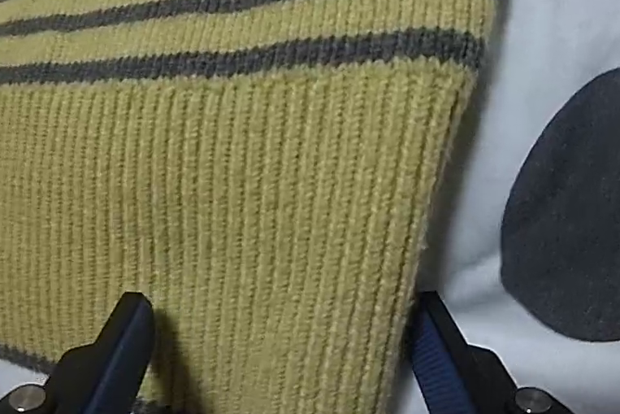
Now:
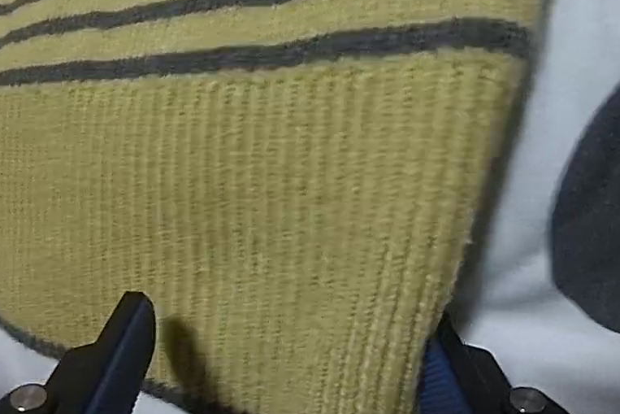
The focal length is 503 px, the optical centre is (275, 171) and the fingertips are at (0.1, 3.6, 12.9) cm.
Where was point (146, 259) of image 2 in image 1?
[101, 262]
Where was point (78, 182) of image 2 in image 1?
[35, 184]
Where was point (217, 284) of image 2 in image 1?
[170, 288]
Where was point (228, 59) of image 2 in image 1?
[186, 65]
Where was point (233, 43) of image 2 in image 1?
[192, 49]
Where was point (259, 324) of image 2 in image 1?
[212, 328]
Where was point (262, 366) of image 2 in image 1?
[216, 370]
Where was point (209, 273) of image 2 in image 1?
[163, 277]
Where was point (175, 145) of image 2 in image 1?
[132, 148]
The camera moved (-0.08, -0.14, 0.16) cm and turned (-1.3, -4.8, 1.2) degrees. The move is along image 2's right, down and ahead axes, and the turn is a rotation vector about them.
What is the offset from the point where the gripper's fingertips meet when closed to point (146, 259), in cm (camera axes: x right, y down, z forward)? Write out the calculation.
Match in image 1: (101, 262)
Lens distortion: small
With the camera's turn undone = (101, 262) rotated by (1.3, 4.8, -1.2) degrees = (149, 251)
Shift in y = 251 - 259 = -8 px, too small to triangulate
Depth by eye: about 12.7 cm
Right of the camera: about -3.4 cm
Down from the camera: about 2.3 cm
Offset = (right, down, depth) - fingertips = (-3.4, 2.3, 12.7) - (0.1, 3.6, 12.9) = (-3.5, -1.3, -0.2) cm
Would closing now pinch that exact spot? maybe
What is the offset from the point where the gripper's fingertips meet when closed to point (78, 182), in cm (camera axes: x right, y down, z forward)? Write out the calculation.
Match in image 1: (35, 184)
Lens distortion: too large to triangulate
Depth by eye: about 13.8 cm
Right of the camera: about -5.7 cm
Down from the camera: about 0.3 cm
Offset = (right, down, depth) - fingertips = (-5.7, 0.3, 13.8) - (0.1, 3.6, 12.9) = (-5.8, -3.3, 0.9) cm
Would closing now pinch that exact spot? no
